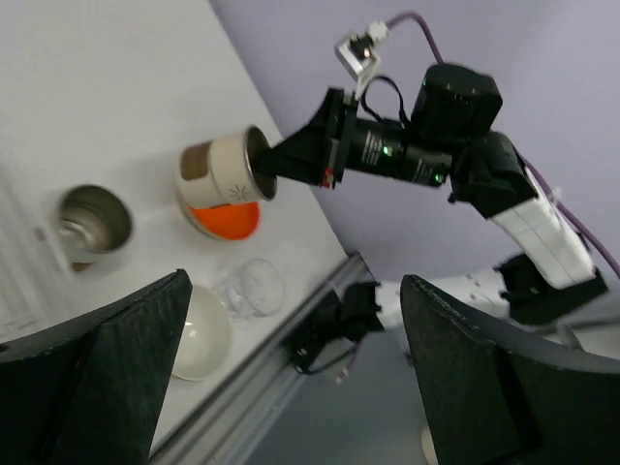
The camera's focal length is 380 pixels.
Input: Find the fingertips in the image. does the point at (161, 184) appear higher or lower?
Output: The point at (161, 184) is higher in the image.
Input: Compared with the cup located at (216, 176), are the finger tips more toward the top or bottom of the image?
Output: The finger tips are closer to the bottom edge than the cup located at (216, 176).
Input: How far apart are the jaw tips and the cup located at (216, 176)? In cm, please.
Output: Looks like 24.6 cm.
